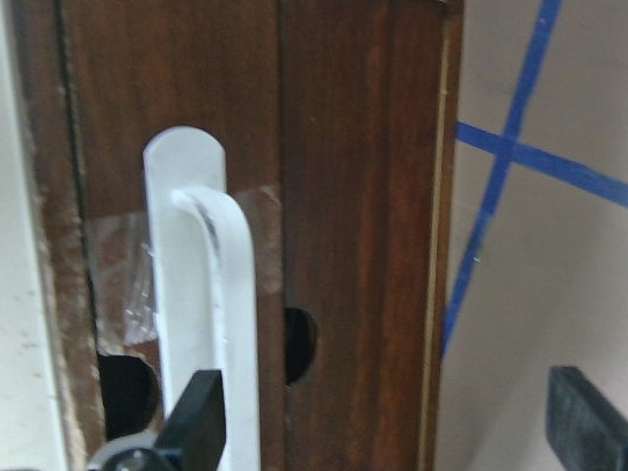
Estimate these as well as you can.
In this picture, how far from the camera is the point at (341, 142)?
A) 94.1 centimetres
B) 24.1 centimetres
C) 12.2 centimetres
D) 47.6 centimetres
B
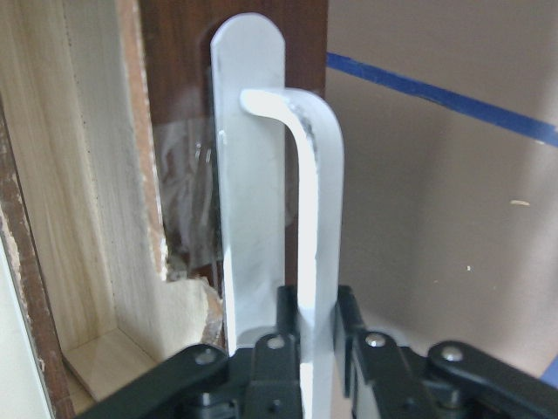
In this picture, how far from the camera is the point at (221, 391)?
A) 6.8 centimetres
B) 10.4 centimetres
B
